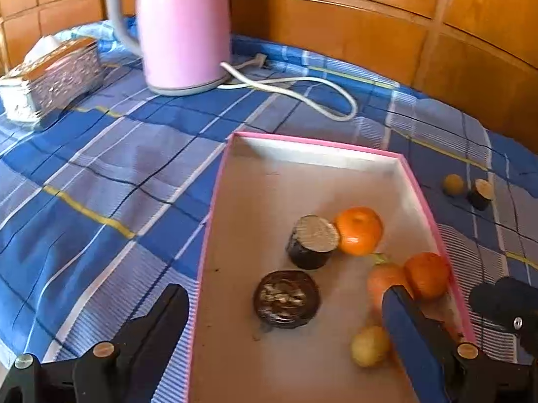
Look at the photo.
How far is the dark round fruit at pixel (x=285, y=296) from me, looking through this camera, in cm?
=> about 18.9 cm
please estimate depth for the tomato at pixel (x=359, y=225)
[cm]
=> about 22.9 cm
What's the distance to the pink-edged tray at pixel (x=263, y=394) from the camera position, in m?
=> about 0.162 m
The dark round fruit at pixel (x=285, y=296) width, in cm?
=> about 4.4 cm
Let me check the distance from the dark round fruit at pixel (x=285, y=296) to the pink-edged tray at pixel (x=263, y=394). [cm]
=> about 6.6 cm
